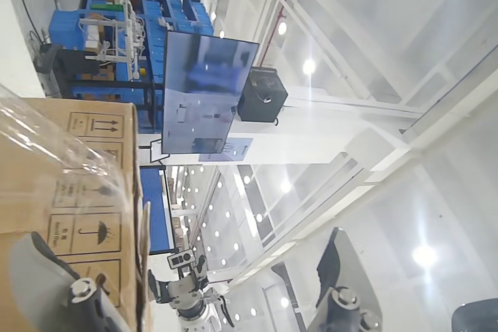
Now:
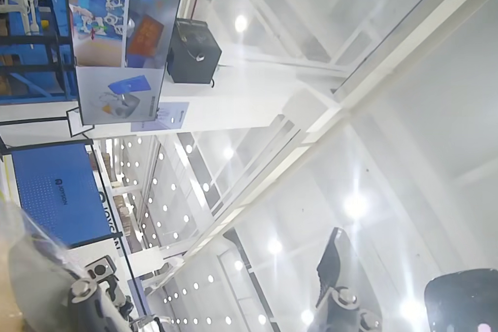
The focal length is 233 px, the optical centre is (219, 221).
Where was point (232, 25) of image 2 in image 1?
[300, 68]
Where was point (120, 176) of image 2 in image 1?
[180, 199]
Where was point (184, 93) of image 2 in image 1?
[250, 130]
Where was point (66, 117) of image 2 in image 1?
[149, 147]
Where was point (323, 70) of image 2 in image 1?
[392, 111]
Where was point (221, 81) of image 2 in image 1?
[285, 120]
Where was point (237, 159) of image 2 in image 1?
[294, 193]
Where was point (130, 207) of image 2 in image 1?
[185, 229]
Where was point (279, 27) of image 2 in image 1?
[346, 71]
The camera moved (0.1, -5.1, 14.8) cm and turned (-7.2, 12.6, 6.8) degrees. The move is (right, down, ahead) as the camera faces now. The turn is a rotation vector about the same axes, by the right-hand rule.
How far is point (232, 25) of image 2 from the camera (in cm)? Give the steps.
In image 1: (300, 68)
Lens distortion: too large to triangulate
Estimated depth ≈ 438.2 cm
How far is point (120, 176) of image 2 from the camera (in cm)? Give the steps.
In image 1: (180, 199)
Lens distortion: small
Without the rotation = (180, 199) rotated by (7.2, -12.6, -6.8) degrees = (119, 175)
Parallax in x = 119 - 120 = -1 px, too small to triangulate
Estimated depth ≈ 626.8 cm
